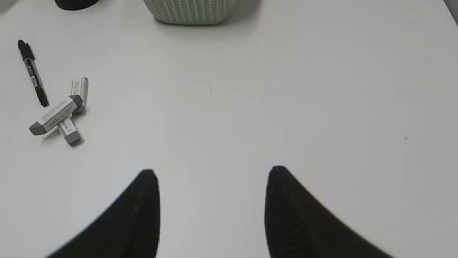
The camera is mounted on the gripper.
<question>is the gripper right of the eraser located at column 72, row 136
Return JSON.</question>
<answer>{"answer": true}</answer>
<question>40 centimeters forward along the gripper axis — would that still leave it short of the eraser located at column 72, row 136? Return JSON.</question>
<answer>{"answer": false}</answer>
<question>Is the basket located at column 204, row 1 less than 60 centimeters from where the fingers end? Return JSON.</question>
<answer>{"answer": true}</answer>
